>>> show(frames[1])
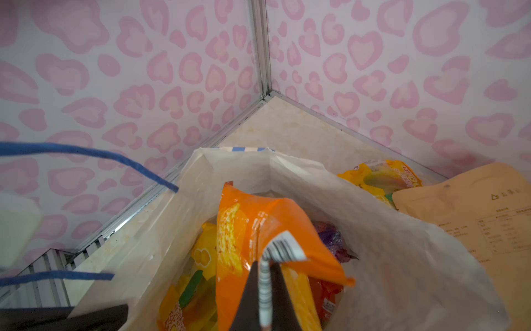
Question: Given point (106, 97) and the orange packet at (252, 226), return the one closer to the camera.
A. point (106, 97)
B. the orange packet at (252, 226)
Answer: B

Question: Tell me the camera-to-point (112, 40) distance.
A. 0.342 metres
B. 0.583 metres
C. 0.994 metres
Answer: A

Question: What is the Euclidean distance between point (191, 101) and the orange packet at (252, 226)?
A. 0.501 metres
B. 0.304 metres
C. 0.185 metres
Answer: A

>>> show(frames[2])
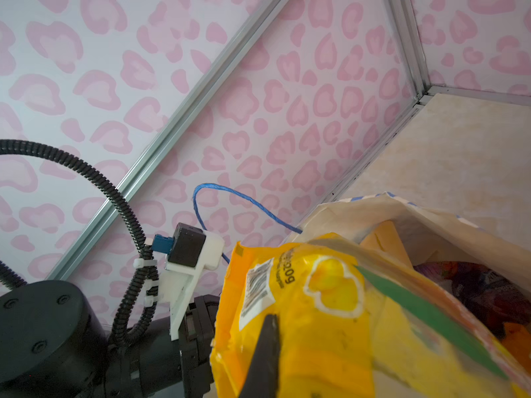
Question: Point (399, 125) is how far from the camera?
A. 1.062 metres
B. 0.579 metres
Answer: B

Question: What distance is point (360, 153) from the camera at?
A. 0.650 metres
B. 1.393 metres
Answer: A

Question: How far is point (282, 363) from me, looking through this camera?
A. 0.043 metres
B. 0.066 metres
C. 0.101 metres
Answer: B

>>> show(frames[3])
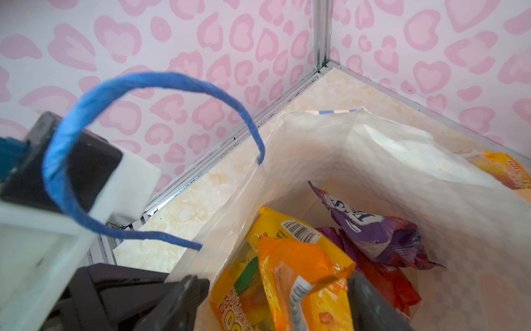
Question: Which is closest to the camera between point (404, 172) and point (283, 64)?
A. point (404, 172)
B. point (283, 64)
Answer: A

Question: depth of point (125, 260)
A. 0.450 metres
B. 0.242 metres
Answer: A

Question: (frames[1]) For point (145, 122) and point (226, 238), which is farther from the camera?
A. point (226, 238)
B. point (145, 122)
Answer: B

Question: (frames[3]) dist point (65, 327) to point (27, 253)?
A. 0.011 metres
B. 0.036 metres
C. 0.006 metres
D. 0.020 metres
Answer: B

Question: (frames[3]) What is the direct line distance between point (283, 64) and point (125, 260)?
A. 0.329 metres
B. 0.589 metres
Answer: B

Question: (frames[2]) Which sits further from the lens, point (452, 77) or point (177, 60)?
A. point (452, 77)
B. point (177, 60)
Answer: A

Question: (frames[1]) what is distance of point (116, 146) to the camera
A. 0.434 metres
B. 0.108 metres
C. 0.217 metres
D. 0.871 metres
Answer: A

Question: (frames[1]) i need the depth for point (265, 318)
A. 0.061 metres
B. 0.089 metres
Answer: A

